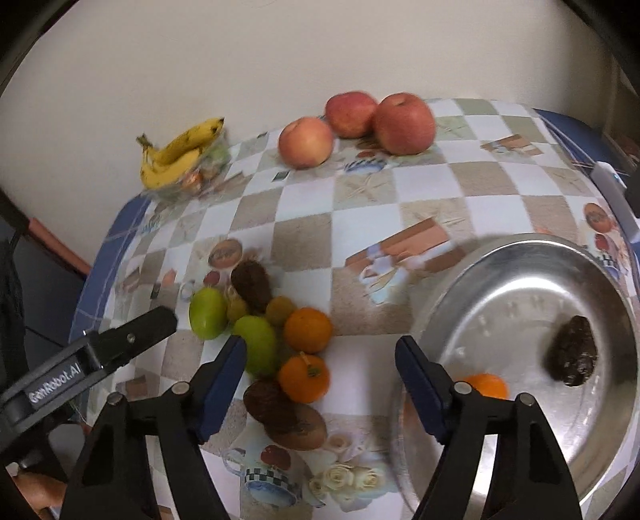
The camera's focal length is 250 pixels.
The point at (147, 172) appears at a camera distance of 364 mm.
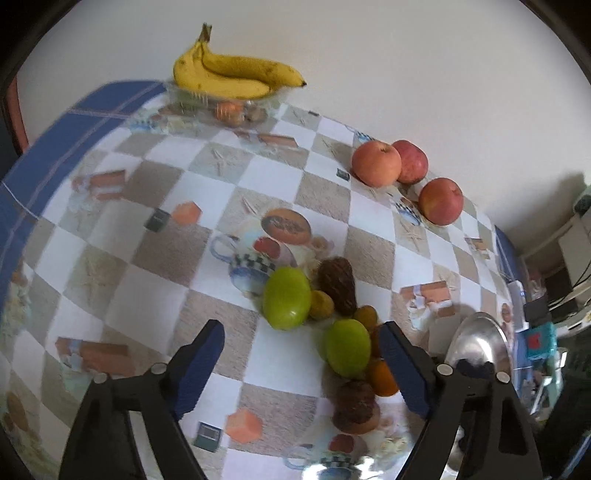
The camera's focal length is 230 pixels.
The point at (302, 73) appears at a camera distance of 300 mm.
